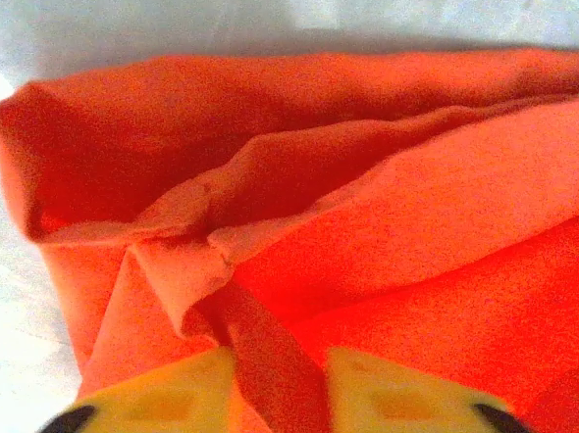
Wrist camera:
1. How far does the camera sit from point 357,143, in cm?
Approximately 8.4 cm.
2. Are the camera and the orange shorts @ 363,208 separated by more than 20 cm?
no
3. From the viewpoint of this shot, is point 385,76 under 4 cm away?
no
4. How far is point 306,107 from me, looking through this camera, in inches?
Maybe 3.1 in.
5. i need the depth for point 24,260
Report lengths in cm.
It's roughly 9.3 cm from the lens.
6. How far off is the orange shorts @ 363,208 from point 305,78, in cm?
3.9 cm or so.
